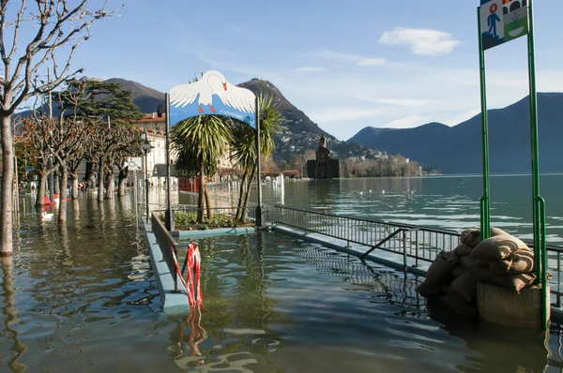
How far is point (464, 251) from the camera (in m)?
8.65
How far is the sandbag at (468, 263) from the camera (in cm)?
831.2
